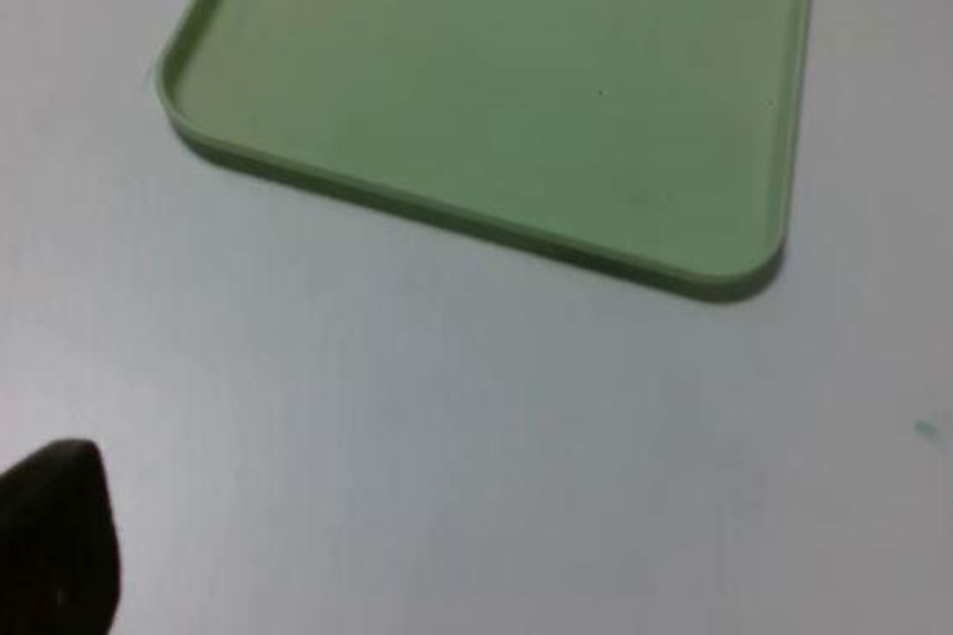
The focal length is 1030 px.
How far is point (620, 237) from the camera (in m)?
0.410
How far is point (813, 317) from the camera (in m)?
0.406
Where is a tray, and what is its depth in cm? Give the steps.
Pixel: (527, 41)
Endpoints: (189, 6), (801, 69)
Size in pixels = √((801 - 189)² + (69 - 6)²) = 615 px
Real size ≈ 26.9 cm
Depth = focal length · real size / size in pixels = 1030 · 26.9 / 615 = 45.1 cm
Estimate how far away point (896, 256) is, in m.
0.425
